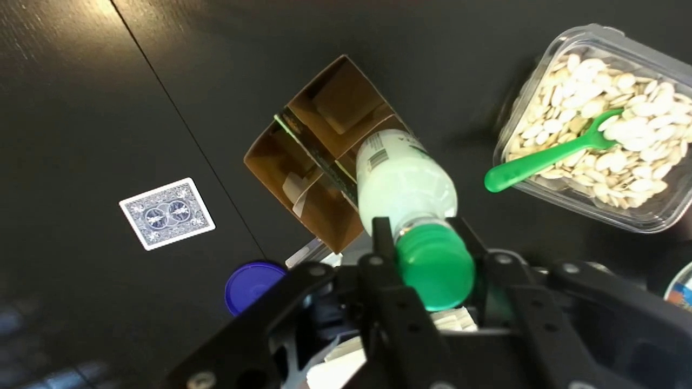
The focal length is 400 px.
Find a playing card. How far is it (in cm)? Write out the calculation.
Position in the image: (167, 213)
Endpoints: (157, 188), (176, 241)
Span in the image = √((176 - 157)² + (241 - 188)²) = 56 px
Real span ≈ 6.5 cm
Depth = focal length · real span / span in the image = 400 · 6.5 / 56 = 46.4 cm
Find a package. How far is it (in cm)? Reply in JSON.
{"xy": [346, 98], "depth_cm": 39.8}
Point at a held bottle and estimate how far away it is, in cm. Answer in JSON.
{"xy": [406, 178], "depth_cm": 19.7}
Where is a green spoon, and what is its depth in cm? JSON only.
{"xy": [546, 159], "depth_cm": 34.8}
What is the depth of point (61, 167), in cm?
43.5
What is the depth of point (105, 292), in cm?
49.2
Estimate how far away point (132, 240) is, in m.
0.465
